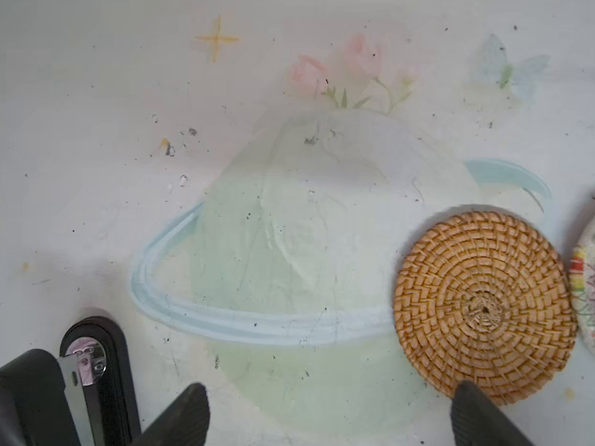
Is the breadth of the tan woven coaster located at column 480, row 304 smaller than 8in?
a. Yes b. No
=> a
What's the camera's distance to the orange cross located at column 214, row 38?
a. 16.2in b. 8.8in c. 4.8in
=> b
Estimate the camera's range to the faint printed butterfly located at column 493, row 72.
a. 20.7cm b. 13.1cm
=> a
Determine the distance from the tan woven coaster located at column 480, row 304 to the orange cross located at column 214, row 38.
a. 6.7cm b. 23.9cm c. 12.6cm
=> b
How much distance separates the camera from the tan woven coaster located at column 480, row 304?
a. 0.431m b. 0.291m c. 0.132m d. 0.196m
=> d
